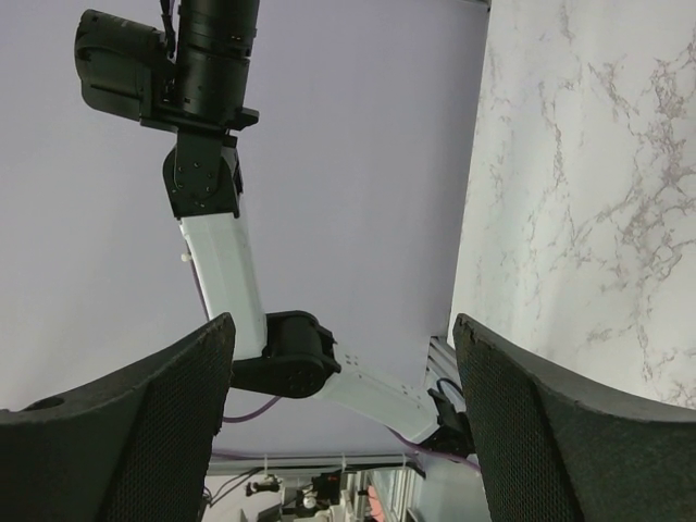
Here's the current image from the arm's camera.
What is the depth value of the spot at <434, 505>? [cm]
89.1 cm
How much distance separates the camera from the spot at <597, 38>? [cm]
51.8 cm
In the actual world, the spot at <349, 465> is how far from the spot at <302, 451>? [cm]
11.0 cm
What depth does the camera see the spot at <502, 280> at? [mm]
695 mm
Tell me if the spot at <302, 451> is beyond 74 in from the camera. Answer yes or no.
no
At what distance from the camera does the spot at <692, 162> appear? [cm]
39.3 cm
